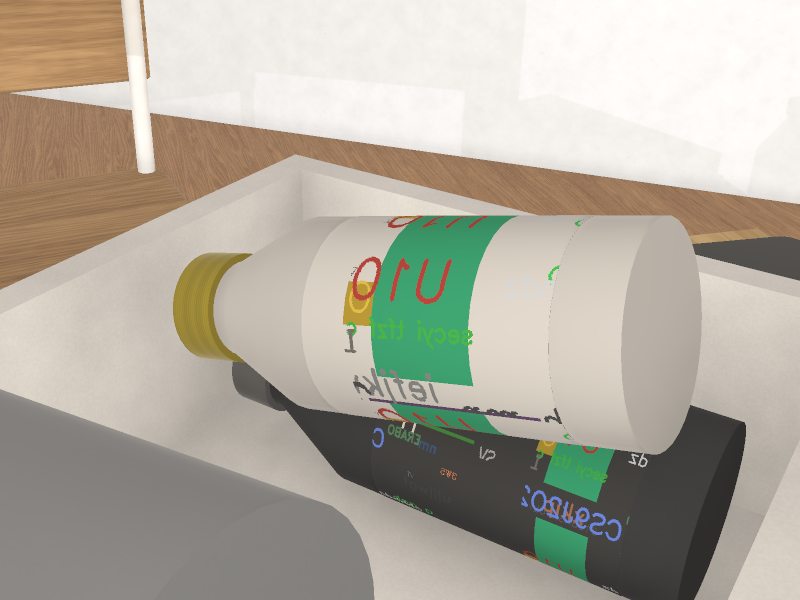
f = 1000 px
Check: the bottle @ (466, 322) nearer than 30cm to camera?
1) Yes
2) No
1) Yes
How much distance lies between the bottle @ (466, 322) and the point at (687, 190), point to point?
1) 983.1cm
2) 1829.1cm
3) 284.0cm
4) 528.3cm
3) 284.0cm
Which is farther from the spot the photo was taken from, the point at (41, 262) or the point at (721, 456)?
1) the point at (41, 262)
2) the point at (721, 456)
1) the point at (41, 262)
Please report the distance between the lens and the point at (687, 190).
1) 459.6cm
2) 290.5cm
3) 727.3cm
2) 290.5cm
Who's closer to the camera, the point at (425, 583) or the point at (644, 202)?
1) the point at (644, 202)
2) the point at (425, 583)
2) the point at (425, 583)
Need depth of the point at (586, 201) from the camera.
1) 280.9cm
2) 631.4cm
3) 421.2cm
1) 280.9cm
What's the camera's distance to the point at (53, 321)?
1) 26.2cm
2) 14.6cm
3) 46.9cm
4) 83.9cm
1) 26.2cm
